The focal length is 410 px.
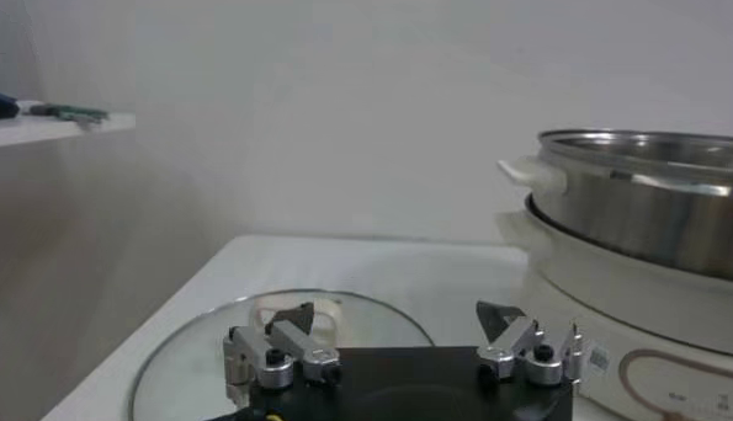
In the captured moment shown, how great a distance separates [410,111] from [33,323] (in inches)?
34.01

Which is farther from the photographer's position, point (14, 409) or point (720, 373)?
point (14, 409)

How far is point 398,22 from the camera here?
2.023ft

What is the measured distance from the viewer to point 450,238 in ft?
2.348

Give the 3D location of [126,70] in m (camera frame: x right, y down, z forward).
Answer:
(-0.393, -0.228, 0.667)

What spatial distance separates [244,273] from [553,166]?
1.421 ft

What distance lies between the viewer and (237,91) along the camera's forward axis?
66.6 cm

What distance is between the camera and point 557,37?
0.607 metres

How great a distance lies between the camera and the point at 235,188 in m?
0.717

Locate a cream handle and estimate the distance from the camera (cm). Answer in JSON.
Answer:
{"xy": [329, 309], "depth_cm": 37.9}

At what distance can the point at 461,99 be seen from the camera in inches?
25.35

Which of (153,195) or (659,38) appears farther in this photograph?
(153,195)

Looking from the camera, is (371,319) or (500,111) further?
(500,111)

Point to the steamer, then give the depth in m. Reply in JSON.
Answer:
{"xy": [649, 206], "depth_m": 0.276}

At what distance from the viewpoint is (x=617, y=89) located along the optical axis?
0.623 meters

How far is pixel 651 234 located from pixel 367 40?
48.9 cm

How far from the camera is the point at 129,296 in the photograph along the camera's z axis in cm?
79.8

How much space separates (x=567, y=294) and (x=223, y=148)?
0.573 metres

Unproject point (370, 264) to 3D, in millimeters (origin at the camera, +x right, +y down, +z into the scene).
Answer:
(6, 83, 624)
